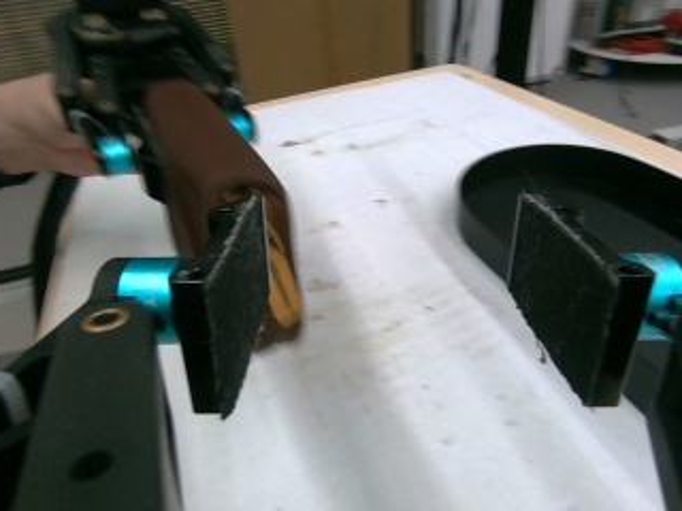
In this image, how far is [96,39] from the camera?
9.12 inches

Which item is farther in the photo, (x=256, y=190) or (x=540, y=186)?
(x=540, y=186)

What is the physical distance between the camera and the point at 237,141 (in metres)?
0.164

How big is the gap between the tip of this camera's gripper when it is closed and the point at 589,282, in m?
0.047

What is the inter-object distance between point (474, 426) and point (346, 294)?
11.9 cm

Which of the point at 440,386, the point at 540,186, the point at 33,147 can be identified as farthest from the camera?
the point at 540,186

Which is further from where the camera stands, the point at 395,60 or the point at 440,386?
the point at 395,60

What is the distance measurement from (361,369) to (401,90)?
1.553 feet

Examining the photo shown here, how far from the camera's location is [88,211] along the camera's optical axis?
436mm

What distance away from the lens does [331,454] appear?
217 mm

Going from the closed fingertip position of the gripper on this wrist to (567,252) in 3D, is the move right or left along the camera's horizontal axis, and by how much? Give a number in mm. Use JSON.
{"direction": "right", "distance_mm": 29}

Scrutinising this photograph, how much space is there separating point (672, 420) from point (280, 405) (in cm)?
19.7

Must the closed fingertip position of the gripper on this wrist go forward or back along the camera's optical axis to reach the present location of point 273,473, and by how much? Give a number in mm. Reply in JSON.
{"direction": "forward", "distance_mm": 101}

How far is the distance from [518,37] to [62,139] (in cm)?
135.9

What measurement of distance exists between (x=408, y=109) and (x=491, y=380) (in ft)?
1.335

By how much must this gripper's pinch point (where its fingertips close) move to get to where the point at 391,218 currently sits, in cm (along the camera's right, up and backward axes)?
(2.9, 3.6, -26.2)

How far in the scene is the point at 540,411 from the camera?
22.2 cm

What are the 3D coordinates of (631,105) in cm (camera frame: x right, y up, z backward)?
(135.6, 70.0, -210.6)

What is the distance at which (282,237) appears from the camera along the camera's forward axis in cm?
14.1

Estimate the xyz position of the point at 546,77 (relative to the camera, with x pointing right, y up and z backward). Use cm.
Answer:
(104.9, 90.7, -232.0)

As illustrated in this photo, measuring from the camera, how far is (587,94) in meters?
2.274

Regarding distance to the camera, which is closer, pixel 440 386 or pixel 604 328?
pixel 604 328

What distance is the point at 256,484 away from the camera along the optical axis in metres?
0.210

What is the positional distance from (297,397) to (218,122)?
145 millimetres

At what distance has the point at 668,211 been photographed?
0.331 meters

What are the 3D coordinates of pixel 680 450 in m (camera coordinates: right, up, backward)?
(0.052, -0.030, -0.069)

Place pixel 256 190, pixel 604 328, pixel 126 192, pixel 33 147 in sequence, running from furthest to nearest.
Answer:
pixel 126 192
pixel 33 147
pixel 256 190
pixel 604 328
